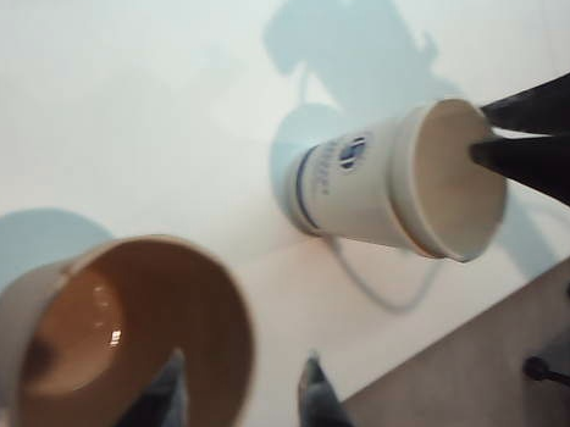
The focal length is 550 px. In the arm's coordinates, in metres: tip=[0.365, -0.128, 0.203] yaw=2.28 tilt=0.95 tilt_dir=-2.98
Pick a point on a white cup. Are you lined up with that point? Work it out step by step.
White cup: pixel (398, 183)
Going straight down, the gripper lands at: (29, 331)
Gap right in the picture ≈ 0.122 m
Gap up in the picture ≈ 0.065 m
Picture right, in the arm's axes = (cos(yaw), sin(yaw)) = (cos(2.28), sin(2.28)) = (-0.651, 0.759)
Picture up, in the arm's axes = (-sin(yaw), cos(yaw)) = (-0.759, -0.651)
Move = gap right × picture right + gap up × picture up = 0.122 × (-0.651, 0.759) + 0.065 × (-0.759, -0.651) = (-0.129, 0.050) m
Goal = tip + move = (0.365, -0.128) + (-0.129, 0.050) = (0.236, -0.078) m
Length of the move = √((-0.129)² + 0.050²) = 0.138 m
Lined up (within 0.02 m)? 0.138 ≥ 0.02, so no
